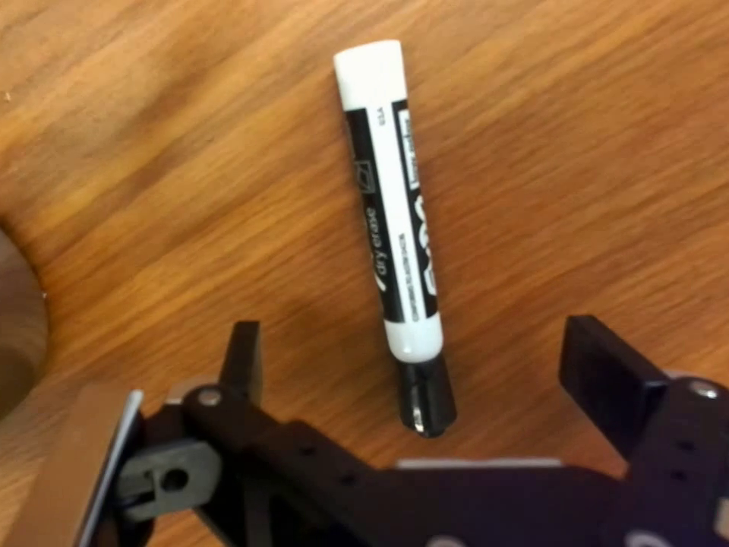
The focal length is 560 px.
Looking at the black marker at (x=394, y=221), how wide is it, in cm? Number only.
1.9
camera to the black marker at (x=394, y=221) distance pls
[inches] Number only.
6.6
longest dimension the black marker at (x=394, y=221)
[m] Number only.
0.127
